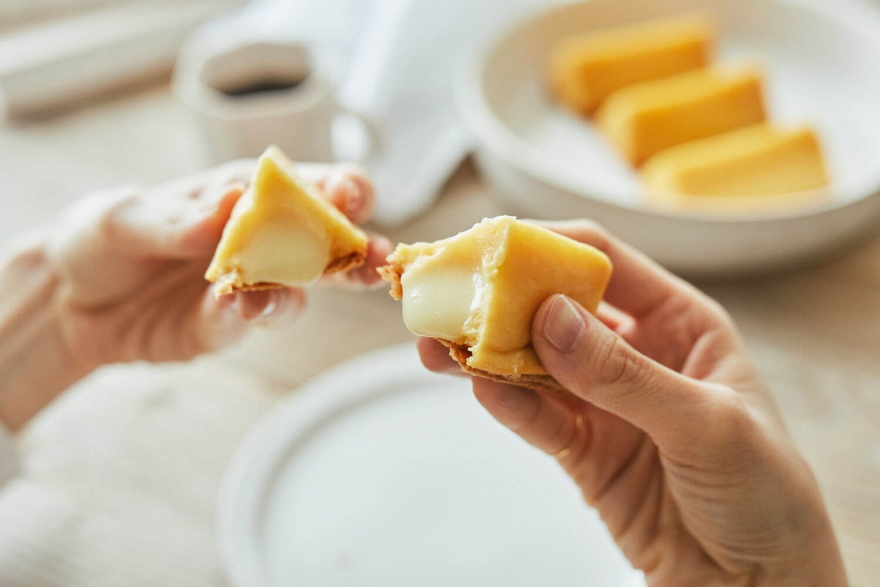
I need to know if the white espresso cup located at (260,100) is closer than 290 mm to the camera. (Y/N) N
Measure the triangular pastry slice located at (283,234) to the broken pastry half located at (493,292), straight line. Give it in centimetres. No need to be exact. 6 cm
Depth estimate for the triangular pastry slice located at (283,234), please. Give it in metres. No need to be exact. 0.33 m
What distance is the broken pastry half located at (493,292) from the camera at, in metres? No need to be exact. 0.30 m
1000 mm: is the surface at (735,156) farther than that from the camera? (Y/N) N
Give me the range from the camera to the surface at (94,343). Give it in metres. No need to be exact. 0.44 m
